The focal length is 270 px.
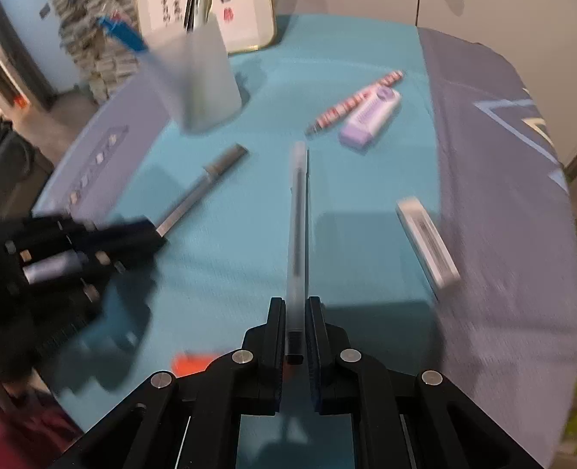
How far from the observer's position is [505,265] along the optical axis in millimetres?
130

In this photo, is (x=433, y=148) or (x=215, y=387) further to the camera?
(x=433, y=148)

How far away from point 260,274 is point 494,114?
10.46 inches

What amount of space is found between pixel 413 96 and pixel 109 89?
1565 millimetres

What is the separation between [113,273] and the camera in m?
0.127

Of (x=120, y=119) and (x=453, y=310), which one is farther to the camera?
(x=120, y=119)

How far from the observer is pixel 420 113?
0.639 feet

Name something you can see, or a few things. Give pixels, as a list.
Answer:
- clear pen (297, 226)

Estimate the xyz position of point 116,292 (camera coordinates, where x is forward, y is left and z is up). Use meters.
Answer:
(0.161, 0.125, -0.042)

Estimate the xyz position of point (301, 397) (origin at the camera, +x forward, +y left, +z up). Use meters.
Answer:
(0.120, -0.007, -0.085)

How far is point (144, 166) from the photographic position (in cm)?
21.4

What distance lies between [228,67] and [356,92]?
0.382 ft

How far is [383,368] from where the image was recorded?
68 mm

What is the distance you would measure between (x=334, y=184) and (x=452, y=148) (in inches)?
4.15

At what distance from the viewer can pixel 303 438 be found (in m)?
0.109

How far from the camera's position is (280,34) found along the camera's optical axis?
0.294 metres

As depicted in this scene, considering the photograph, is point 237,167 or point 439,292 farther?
point 237,167

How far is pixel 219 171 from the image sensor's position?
191 mm
